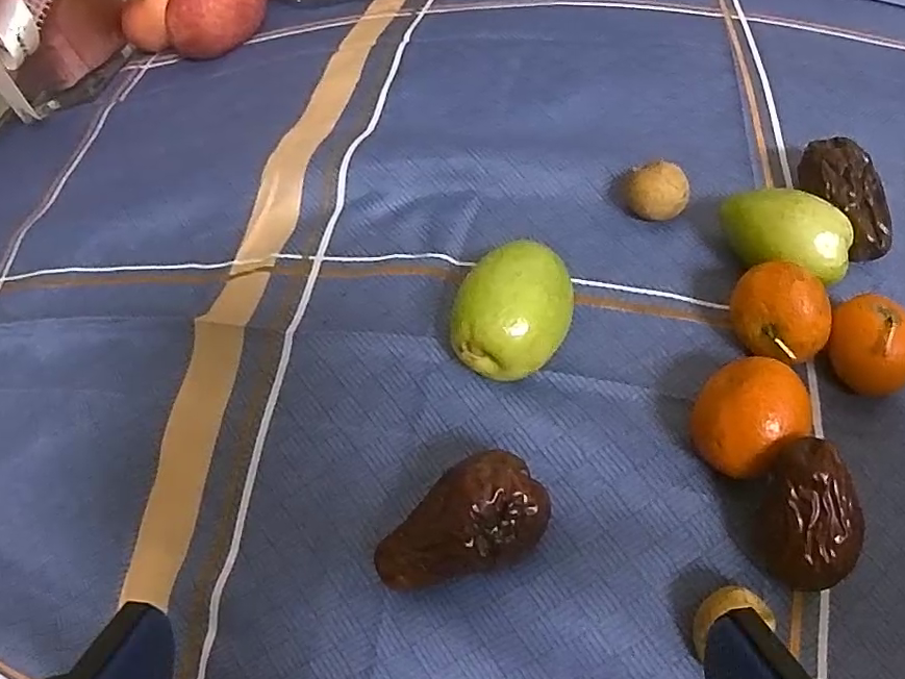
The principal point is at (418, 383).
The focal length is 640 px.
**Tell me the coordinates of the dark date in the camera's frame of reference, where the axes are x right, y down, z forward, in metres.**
(0.010, 0.028, 0.177)

